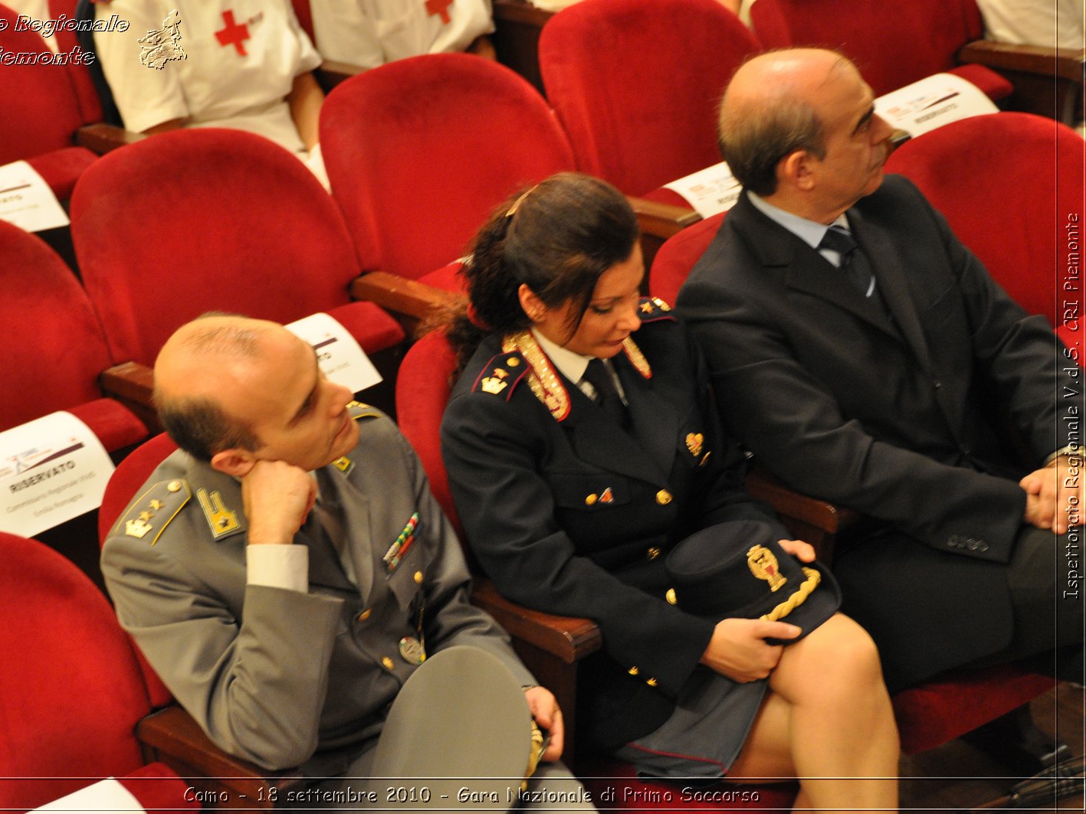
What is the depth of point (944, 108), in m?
10.013
